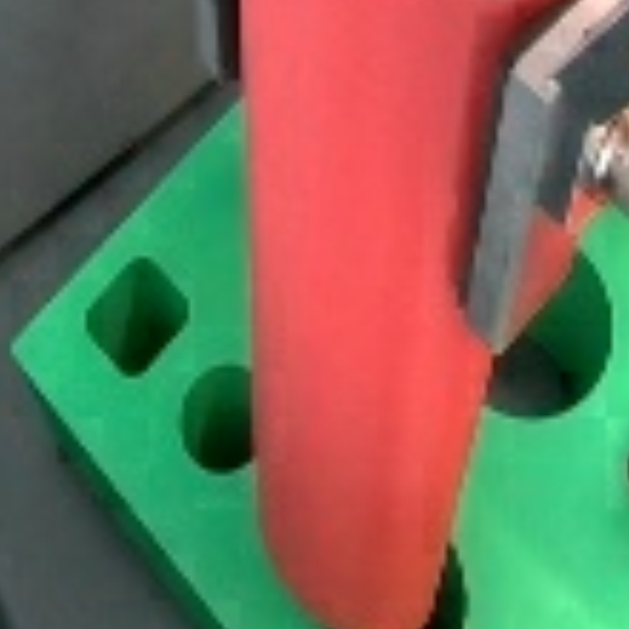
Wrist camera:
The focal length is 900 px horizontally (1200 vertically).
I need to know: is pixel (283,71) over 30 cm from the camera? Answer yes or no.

No.

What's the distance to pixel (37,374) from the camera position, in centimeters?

~26.9 cm.

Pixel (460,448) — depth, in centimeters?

~19.2 cm.

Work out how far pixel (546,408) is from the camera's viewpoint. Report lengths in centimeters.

~30.8 cm.

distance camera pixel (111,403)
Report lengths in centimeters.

~26.4 cm.

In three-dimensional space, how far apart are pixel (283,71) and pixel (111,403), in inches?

~5.7 in.

